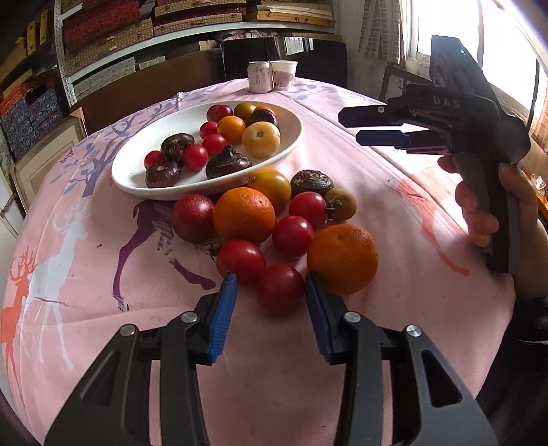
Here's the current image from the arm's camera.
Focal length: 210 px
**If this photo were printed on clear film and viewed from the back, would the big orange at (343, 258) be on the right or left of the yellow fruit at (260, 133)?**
left

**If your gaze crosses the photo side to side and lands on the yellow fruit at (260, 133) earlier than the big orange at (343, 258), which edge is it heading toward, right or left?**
right

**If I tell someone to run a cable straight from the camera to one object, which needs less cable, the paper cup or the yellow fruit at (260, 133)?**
the yellow fruit

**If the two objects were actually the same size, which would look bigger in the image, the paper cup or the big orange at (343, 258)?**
the big orange

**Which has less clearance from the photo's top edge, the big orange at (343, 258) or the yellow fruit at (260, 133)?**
the yellow fruit

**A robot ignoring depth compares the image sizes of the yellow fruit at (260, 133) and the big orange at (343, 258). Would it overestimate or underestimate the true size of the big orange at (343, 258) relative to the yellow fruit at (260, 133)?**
overestimate

